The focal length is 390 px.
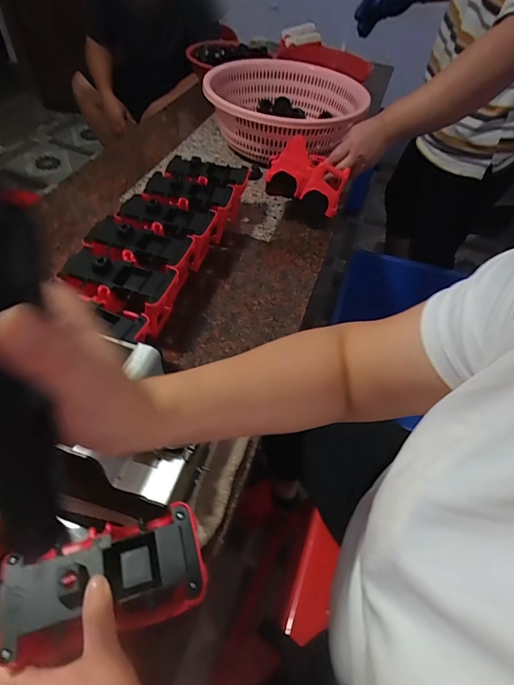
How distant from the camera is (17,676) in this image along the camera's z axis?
28.0 centimetres

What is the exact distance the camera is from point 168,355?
575 mm

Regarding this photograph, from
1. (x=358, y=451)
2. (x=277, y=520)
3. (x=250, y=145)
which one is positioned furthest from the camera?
(x=277, y=520)

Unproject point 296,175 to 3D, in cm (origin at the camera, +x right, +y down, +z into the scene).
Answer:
(7.3, -30.5, 72.2)

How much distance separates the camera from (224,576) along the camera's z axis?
3.104ft

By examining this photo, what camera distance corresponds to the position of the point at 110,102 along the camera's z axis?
1.627 m

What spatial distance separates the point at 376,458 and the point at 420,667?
36.8 centimetres

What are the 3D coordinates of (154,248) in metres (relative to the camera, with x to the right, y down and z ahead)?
(-0.159, -0.147, 0.613)

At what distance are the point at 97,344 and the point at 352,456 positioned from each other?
1.495 ft

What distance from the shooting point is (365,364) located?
0.307 meters

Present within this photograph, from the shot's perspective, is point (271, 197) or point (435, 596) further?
point (271, 197)

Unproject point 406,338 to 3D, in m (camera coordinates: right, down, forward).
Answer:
(0.109, -0.003, 0.285)

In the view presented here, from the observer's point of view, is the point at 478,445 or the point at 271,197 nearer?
the point at 478,445

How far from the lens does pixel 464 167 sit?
909 mm

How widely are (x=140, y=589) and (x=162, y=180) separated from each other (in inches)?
24.79

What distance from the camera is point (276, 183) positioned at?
781 mm

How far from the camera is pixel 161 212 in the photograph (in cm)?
64.9

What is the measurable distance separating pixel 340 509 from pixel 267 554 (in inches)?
20.56

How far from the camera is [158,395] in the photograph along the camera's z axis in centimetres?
22.9

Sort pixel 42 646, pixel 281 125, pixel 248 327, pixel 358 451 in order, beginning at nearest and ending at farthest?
1. pixel 42 646
2. pixel 358 451
3. pixel 248 327
4. pixel 281 125

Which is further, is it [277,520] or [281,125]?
[277,520]

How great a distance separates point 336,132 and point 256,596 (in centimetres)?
110.7

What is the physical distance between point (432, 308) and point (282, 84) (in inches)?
40.73
